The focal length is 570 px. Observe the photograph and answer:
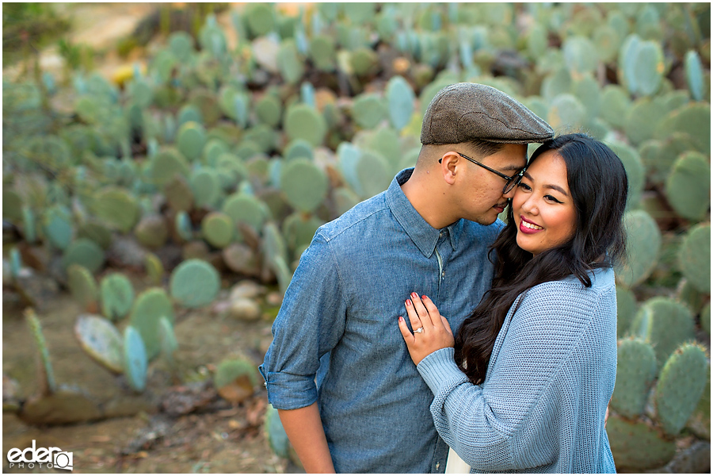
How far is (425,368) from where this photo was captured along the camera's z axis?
4.53ft

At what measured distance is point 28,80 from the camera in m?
5.50

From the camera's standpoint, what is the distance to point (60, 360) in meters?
4.02

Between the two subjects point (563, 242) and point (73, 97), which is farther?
point (73, 97)

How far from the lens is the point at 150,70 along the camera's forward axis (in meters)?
8.95

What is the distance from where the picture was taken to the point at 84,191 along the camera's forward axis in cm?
489

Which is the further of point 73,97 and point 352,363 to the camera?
point 73,97

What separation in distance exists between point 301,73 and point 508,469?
701cm

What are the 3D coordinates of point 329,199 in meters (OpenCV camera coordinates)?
(-0.24, -0.33, 4.96)

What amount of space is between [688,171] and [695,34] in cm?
318

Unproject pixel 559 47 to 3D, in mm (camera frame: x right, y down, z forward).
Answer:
(2687, -2509, 7582)

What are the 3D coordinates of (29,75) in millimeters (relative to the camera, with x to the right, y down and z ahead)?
(-3410, -1691, 5984)

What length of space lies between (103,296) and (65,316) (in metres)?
0.68

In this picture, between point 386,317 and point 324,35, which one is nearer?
point 386,317

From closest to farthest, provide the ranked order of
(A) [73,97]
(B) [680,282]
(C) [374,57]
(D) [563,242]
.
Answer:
(D) [563,242] < (B) [680,282] < (A) [73,97] < (C) [374,57]

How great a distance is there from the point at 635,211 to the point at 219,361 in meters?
2.86

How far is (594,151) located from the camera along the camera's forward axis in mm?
1333

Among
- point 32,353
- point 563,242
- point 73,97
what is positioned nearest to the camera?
point 563,242

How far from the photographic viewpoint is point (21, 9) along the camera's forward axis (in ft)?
14.4

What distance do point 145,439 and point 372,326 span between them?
226 cm

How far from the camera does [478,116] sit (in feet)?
4.29

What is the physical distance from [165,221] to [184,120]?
200 centimetres

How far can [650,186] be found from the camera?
4539mm
